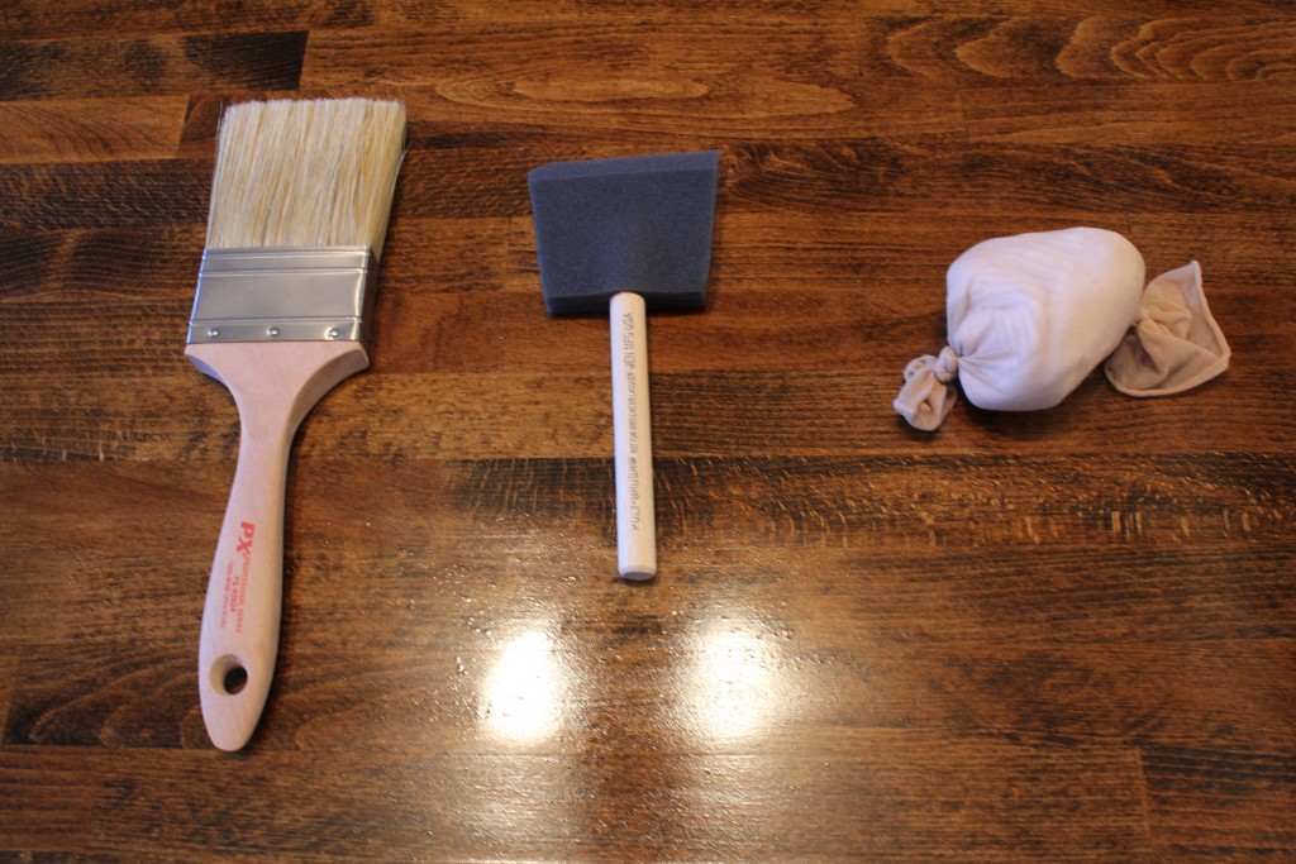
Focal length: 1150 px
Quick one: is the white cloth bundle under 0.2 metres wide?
yes
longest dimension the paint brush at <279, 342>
0.272 metres
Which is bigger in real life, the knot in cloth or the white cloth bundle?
the white cloth bundle
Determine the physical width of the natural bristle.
0.086 metres
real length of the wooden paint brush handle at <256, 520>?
0.157 metres
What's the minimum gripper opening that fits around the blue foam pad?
0.078 metres
